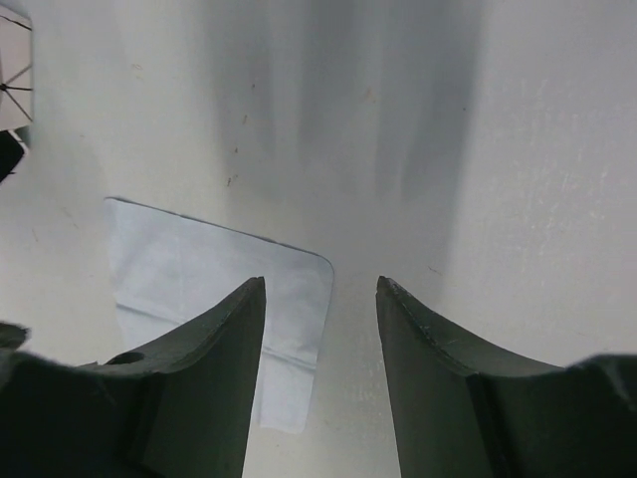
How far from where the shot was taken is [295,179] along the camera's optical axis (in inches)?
6.93

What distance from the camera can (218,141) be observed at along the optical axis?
0.593ft

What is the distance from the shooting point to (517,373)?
0.059 meters

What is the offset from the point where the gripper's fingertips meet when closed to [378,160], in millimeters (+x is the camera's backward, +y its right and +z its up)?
(-11, 25, 46)

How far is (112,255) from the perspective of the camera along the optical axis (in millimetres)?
233

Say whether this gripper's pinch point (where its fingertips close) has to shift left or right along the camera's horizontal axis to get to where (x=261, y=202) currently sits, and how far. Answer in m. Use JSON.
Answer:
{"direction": "left", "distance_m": 0.027}

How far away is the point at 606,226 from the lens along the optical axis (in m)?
0.143

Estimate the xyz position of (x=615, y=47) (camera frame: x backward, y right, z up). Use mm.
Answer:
(-123, 94, 58)

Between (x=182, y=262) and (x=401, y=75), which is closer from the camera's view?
(x=401, y=75)

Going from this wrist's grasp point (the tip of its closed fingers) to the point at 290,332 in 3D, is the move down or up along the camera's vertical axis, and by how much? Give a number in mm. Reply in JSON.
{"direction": "down", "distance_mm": 38}

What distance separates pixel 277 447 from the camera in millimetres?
258

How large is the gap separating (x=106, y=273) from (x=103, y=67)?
0.122 metres

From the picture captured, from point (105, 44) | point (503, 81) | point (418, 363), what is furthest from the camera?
point (105, 44)

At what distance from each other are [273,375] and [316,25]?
185 mm

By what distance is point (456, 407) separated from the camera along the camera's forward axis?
0.061m

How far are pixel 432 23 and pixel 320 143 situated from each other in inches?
2.38

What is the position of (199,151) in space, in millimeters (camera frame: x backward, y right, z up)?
(-186, -57, 38)

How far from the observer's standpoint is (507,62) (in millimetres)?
133

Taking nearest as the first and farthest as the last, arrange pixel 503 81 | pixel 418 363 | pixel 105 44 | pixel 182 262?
pixel 418 363 < pixel 503 81 < pixel 105 44 < pixel 182 262

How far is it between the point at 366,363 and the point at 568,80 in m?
0.153

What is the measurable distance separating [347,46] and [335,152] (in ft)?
0.133

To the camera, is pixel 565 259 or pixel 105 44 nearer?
pixel 565 259

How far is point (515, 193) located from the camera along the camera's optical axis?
14.9 centimetres

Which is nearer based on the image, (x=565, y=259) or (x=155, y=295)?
(x=565, y=259)

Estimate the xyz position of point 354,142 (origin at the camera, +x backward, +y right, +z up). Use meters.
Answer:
(-0.161, 0.014, 0.037)

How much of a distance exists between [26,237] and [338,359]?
21.7 centimetres

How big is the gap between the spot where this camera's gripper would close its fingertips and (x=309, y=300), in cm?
5.4
